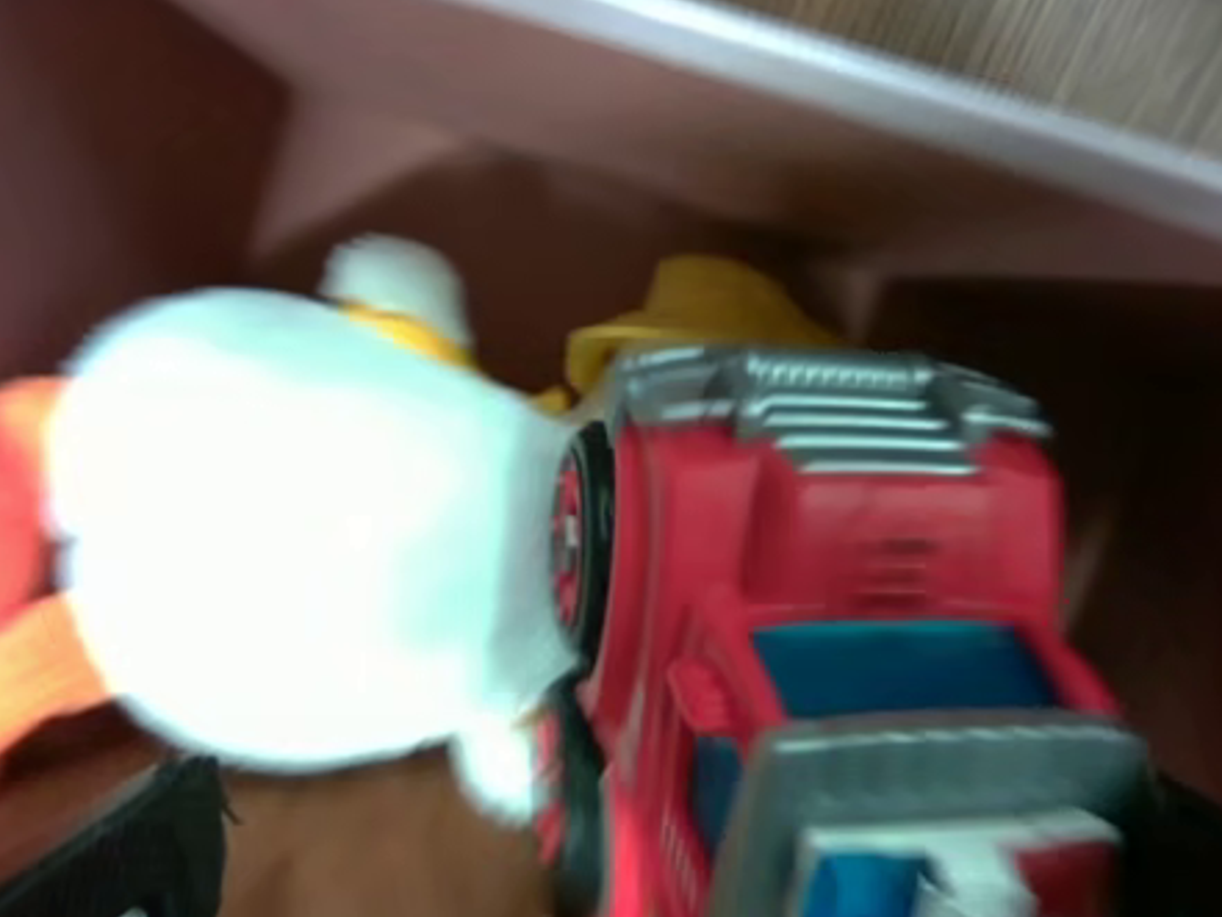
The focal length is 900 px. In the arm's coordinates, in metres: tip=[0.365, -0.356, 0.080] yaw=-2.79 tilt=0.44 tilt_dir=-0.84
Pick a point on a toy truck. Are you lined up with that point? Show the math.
Toy truck: pixel (846, 768)
Spot straight below the gripper: (731, 634)
Error right in the image ≈ 0.019 m
Error up in the image ≈ 0.012 m (measured parallel to the ground, though from here the point appears below the landing spot)
Image right, in the arm's axes = (cos(yaw), sin(yaw)) = (cos(-2.79), sin(-2.79)) = (-0.939, -0.344)
Image up, in the arm's axes = (-sin(yaw), cos(yaw)) = (0.344, -0.939)
Move = error right × image right + error up × image up = 0.019 × (-0.939, -0.344) + 0.012 × (0.344, -0.939) = (-0.014, -0.018) m
Goal = tip + move = (0.365, -0.356) + (-0.014, -0.018) = (0.351, -0.374) m
Distance to move = √((-0.014)² + (-0.018)²) = 0.023 m
Lined up (within 0.02 m)? 0.023 ≥ 0.02, so no
